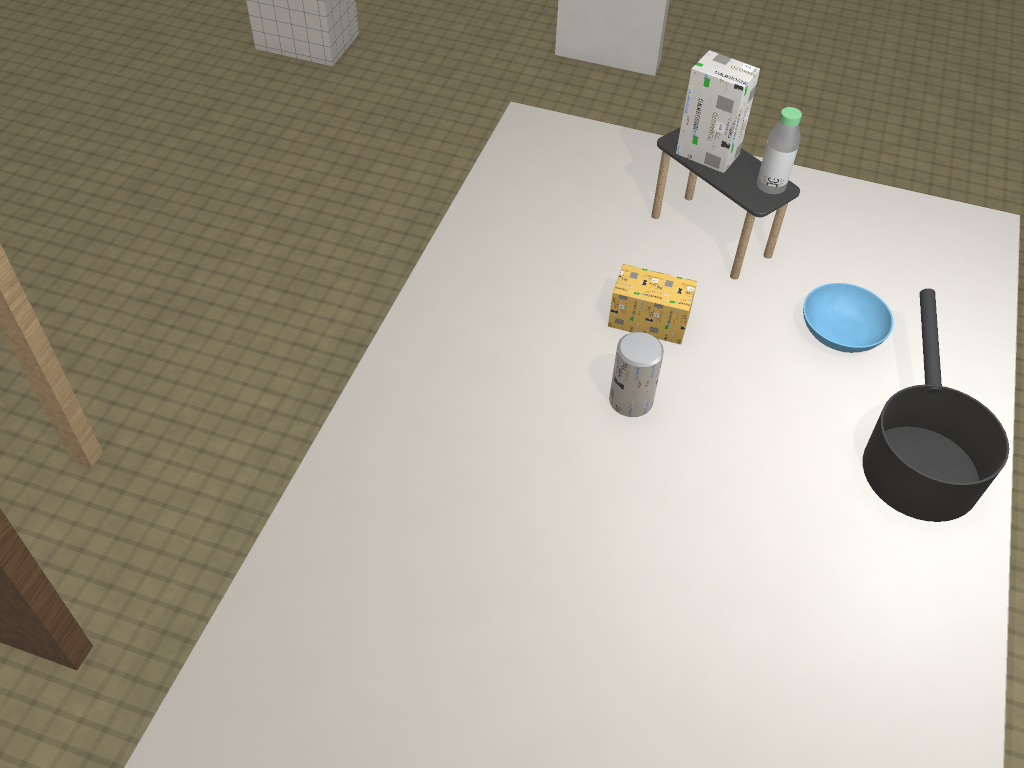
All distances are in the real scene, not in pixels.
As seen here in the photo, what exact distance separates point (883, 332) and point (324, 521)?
90.4 centimetres

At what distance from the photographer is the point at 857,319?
1.634m

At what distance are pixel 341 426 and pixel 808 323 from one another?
732 millimetres

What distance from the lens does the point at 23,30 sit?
3277 mm

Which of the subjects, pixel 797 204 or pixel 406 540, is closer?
pixel 406 540

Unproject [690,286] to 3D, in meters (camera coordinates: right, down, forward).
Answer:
(0.276, -0.151, 1.570)

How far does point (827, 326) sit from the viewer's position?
162.5cm

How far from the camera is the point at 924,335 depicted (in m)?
1.480

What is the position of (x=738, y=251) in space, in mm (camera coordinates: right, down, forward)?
(368, -215, 1648)

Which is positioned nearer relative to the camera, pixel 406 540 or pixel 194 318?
pixel 406 540

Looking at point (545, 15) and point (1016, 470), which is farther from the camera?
point (545, 15)

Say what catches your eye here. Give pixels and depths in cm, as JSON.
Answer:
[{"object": "box", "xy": [651, 303], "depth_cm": 155.0}, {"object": "pot", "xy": [934, 442], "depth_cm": 148.2}]

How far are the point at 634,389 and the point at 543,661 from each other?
1.345 ft

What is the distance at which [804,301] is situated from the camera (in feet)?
5.265

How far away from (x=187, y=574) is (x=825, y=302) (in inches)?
52.58

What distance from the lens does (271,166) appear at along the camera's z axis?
9.424ft

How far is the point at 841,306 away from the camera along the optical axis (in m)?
1.644

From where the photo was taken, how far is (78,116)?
9.833 ft
